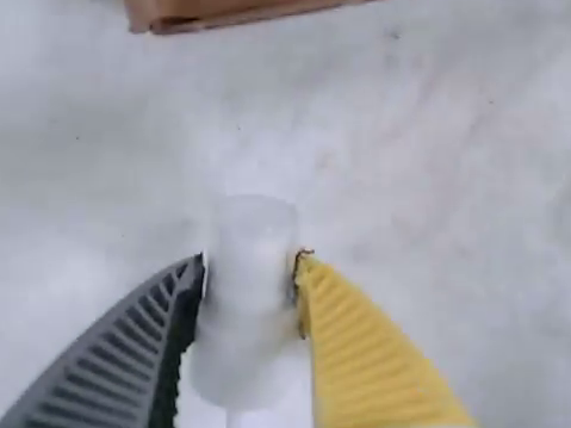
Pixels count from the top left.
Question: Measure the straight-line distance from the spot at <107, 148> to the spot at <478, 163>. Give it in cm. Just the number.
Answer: 10.7

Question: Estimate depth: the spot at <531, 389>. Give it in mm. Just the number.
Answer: 184

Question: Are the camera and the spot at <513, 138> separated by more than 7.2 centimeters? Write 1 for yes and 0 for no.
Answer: 1

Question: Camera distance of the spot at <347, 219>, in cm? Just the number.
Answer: 16.2

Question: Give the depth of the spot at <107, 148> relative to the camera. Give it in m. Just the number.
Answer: 0.149

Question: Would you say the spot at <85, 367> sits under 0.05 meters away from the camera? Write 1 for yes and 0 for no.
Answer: 0

